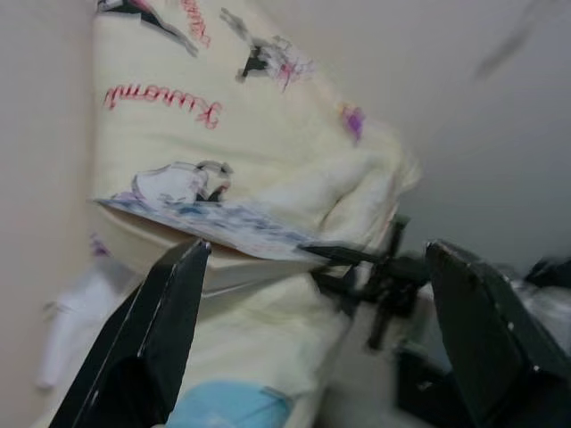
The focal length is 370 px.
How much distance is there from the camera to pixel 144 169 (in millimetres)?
362

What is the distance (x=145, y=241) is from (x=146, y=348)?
0.20m

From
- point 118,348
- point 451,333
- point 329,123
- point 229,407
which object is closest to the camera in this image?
point 118,348

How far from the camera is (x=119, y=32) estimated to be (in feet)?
1.56

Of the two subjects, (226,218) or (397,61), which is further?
(397,61)

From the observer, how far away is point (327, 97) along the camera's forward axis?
0.84 meters

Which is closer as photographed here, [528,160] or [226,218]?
[226,218]

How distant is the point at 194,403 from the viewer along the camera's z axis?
0.21 meters

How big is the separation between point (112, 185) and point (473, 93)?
83.7cm

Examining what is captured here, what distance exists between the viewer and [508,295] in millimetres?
79

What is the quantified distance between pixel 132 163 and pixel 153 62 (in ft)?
0.51

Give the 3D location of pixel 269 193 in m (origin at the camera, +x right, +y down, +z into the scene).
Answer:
(-0.022, -0.020, 0.408)

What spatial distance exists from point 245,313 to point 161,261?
0.18 m

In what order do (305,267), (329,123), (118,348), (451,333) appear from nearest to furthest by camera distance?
(118,348) < (451,333) < (305,267) < (329,123)

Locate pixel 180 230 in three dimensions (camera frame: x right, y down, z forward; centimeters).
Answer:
(-7.4, 1.3, 24.8)

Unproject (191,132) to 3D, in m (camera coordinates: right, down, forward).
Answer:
(-0.108, -0.086, 0.401)

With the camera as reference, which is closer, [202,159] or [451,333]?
[451,333]

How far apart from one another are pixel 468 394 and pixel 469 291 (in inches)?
0.93

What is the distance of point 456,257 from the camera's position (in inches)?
3.78

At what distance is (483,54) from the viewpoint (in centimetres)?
84.0

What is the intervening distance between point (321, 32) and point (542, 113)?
55.8cm

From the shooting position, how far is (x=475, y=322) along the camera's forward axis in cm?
8.2

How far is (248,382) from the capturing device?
0.22 meters
